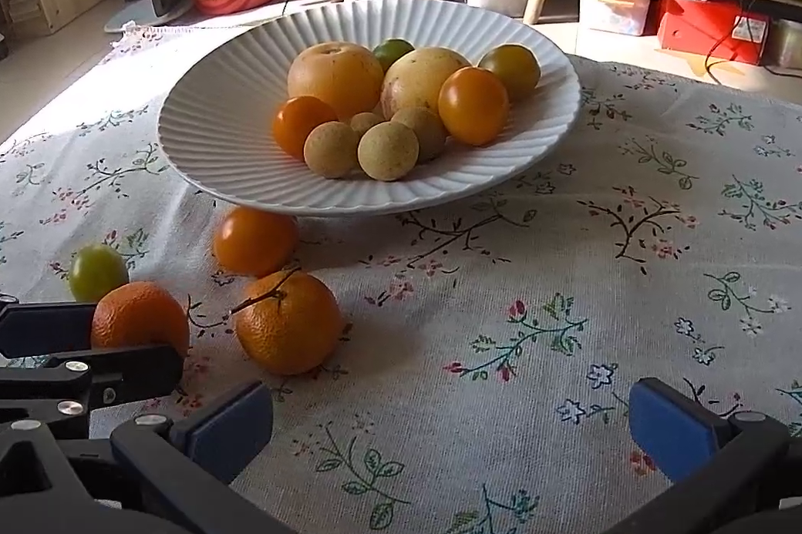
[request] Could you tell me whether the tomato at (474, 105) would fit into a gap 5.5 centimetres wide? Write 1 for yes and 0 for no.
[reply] 1
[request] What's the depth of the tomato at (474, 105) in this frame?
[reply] 24.4 centimetres
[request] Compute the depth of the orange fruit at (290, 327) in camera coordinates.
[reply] 18.4 centimetres
